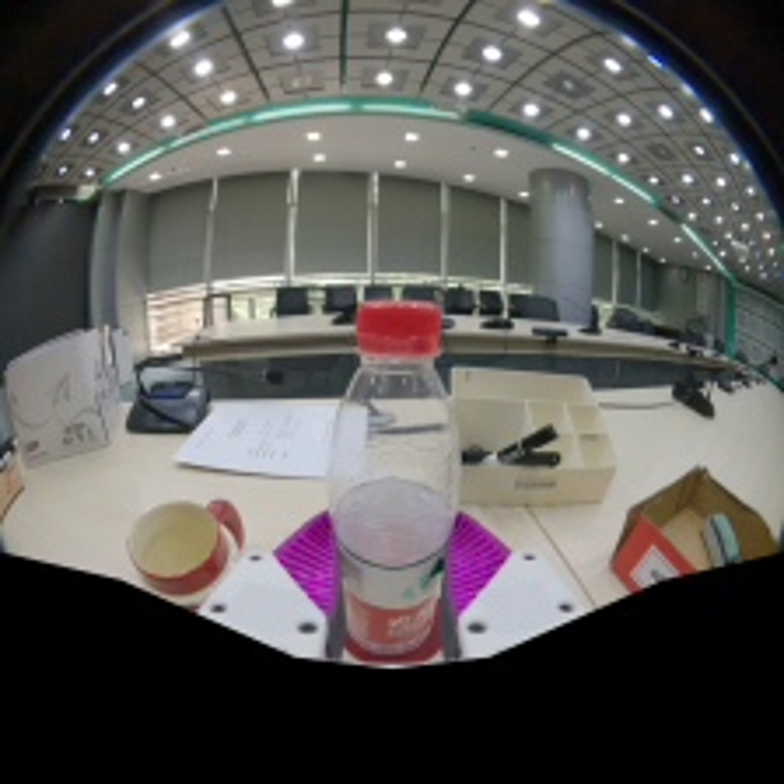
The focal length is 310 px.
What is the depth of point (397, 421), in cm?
10.5
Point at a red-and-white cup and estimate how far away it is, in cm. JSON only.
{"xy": [176, 547], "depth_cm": 13.6}
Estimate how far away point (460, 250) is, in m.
5.122
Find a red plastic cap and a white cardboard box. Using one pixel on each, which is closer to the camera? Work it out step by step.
Red plastic cap: at (393, 327), depth ≈ 10.2 cm
White cardboard box: at (495, 411), depth ≈ 38.7 cm
Depths: 10.2 < 38.7
Closer to the camera: red plastic cap
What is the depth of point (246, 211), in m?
3.817
